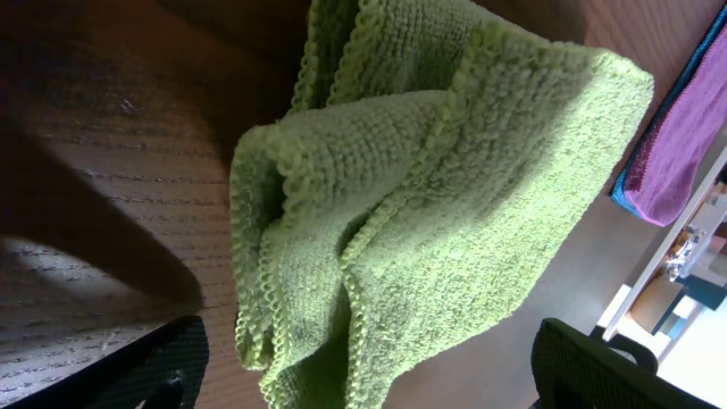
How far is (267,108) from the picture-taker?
8.7cm

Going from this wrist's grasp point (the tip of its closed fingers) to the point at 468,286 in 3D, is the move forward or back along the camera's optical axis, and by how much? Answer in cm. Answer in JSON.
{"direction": "forward", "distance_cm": 3.7}

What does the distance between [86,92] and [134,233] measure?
0.102 feet

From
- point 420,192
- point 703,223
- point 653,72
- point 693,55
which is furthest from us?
point 703,223

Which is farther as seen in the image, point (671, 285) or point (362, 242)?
point (671, 285)

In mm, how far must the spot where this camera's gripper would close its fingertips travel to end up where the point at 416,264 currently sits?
24

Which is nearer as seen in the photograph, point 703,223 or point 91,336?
point 91,336

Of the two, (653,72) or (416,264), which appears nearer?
(416,264)

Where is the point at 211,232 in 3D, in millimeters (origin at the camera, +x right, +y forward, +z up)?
(-39, 93, -7)

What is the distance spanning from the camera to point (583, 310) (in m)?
0.599

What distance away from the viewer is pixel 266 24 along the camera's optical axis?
7.8 cm

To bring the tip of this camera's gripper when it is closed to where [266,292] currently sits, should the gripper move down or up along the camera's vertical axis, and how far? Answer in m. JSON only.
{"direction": "up", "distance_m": 0.017}

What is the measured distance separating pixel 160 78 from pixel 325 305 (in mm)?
59

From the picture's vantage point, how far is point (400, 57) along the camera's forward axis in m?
0.069

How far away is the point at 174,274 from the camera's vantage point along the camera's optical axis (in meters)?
0.092

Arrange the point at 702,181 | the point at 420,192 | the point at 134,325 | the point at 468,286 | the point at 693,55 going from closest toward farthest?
the point at 420,192, the point at 134,325, the point at 468,286, the point at 693,55, the point at 702,181

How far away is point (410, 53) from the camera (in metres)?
0.070

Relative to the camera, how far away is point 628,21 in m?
0.193

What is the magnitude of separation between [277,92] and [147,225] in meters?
0.042

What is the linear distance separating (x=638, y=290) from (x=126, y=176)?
1279 mm

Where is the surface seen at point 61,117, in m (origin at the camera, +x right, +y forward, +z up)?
(-0.053, 0.063, 0.015)

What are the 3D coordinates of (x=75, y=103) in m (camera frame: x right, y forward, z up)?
(-0.051, 0.064, 0.018)

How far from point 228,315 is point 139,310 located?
26mm

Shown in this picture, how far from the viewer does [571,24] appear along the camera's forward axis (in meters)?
0.158

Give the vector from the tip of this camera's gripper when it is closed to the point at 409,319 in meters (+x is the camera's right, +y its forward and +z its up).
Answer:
(0.014, 0.020, -0.002)

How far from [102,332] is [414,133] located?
8.7 centimetres

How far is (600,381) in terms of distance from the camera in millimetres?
67
